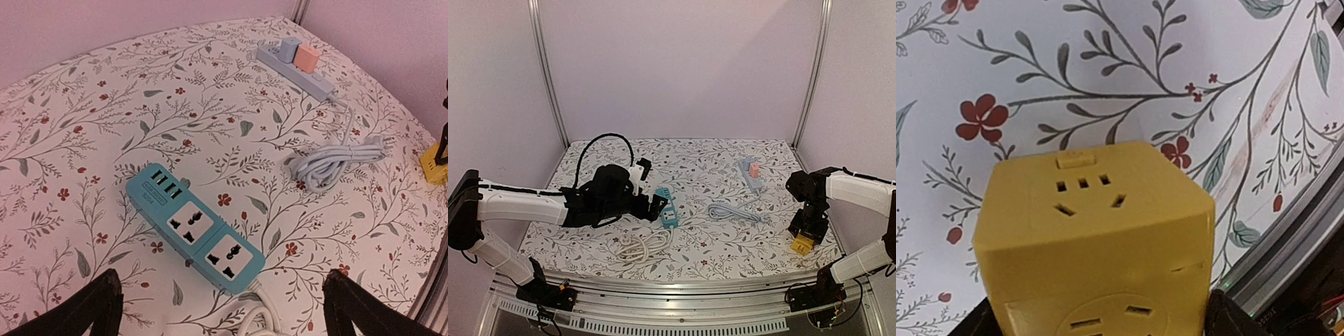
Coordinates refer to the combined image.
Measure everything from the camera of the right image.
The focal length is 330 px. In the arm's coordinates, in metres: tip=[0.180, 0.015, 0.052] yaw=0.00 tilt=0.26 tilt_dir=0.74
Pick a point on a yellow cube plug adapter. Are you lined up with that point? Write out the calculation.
Yellow cube plug adapter: pixel (1094, 263)
Spot straight below the gripper: (1105, 310)
Gap right in the picture ≈ -0.005 m
Gap up in the picture ≈ 0.030 m
Picture right, in the arm's axes = (cos(yaw), sin(yaw)) = (cos(0.00), sin(0.00)) = (1.000, 0.000)
Picture up, in the arm's axes = (-sin(yaw), cos(yaw)) = (0.000, 1.000)
Move = gap right * picture right + gap up * picture up = -0.005 * (1.000, 0.000) + 0.030 * (0.000, 1.000) = (-0.005, 0.030) m
New position = tip + move = (0.180, 0.015) + (-0.005, 0.030) = (0.175, 0.045) m
Distance to move = sqrt((-0.005)^2 + 0.030^2) = 0.030 m
Lined up (within 0.02 m)? 0.030 >= 0.02, so no
